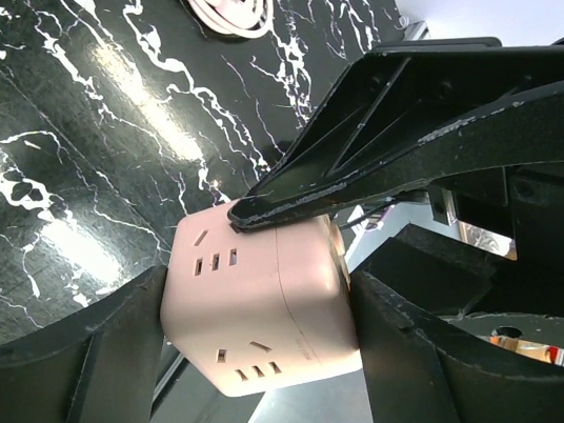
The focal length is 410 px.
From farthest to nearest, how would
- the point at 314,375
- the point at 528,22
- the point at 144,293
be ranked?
the point at 528,22 → the point at 314,375 → the point at 144,293

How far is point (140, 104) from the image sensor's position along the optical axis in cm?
36.1

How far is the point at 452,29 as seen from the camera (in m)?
0.683

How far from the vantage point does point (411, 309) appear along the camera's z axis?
0.102 metres

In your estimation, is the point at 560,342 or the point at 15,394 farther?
the point at 560,342

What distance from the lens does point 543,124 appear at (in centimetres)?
9.4

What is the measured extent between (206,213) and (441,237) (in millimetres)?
93

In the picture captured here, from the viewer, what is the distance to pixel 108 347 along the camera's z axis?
8.3 centimetres

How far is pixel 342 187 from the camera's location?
125 mm

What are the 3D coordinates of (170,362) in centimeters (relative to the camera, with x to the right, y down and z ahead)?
(-11.1, 15.2, 40.3)

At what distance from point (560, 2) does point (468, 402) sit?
0.706 meters

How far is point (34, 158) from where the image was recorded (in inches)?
11.93

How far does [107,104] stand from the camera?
1.117ft

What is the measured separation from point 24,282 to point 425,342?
316 mm

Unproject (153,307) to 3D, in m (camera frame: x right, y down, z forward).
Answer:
(-0.038, 0.028, 0.117)

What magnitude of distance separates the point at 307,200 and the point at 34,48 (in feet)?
0.929

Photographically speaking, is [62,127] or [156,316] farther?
[62,127]

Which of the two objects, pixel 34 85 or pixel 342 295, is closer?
pixel 342 295

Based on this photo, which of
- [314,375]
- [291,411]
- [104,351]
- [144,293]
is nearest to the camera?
[104,351]

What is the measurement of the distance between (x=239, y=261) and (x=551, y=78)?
10.0cm

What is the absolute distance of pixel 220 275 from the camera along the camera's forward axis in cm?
12.8

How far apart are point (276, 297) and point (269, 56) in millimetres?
399

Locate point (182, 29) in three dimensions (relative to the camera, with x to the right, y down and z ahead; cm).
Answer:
(-9.4, -17.1, 38.6)
